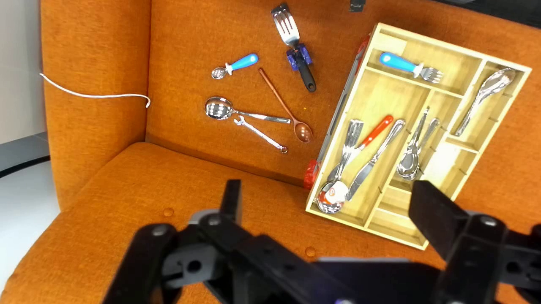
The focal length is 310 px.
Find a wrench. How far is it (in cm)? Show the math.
Position in the image: (241, 123)
Opposite edges: (239, 120), (285, 153)
Span in the image = √((285 - 239)² + (153 - 120)²) = 57 px
Real span ≈ 15.8 cm
Distance = focal length · real span / span in the image = 310 · 15.8 / 57 = 85.9 cm
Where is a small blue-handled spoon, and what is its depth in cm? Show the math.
Position in the image: (248, 60)
Opposite edges: (212, 75), (257, 57)
Span in the image = √((257 - 212)² + (75 - 57)²) = 48 px
Real span ≈ 13.1 cm
Distance = focal length · real span / span in the image = 310 · 13.1 / 48 = 84.6 cm
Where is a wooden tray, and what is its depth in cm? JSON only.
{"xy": [386, 91], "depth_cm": 67.4}
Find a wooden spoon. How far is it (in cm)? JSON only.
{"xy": [301, 129], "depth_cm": 83.9}
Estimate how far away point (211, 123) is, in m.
0.879
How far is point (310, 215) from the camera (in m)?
0.816
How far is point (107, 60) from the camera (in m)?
0.754
